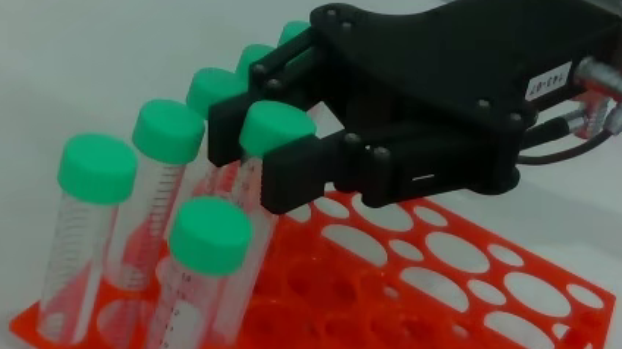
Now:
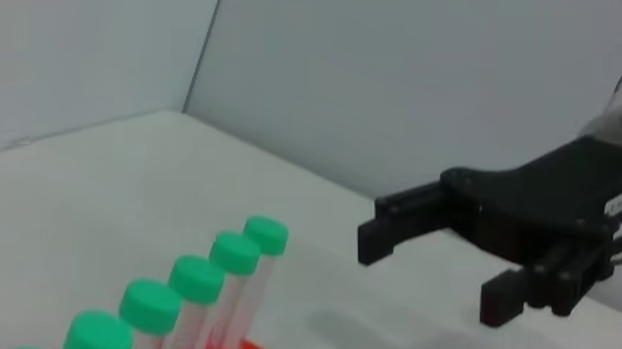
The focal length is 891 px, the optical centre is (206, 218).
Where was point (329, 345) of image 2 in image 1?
hidden
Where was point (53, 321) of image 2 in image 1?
[112, 124]
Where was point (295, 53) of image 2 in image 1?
out of view
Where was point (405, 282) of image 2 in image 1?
hidden
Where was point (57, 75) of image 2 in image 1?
out of view
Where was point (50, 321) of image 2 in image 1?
[109, 124]
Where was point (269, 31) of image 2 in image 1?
out of view
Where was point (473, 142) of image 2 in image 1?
out of view
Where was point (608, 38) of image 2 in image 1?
out of view
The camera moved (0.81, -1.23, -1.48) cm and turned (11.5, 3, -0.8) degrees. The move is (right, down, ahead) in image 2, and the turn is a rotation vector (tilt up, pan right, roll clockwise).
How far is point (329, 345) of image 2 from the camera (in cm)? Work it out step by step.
In image 1: hidden, so can't triangulate
Depth ≈ 58.3 cm
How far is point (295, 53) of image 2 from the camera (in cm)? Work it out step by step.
In image 1: out of view, so can't triangulate
Depth ≈ 89.4 cm
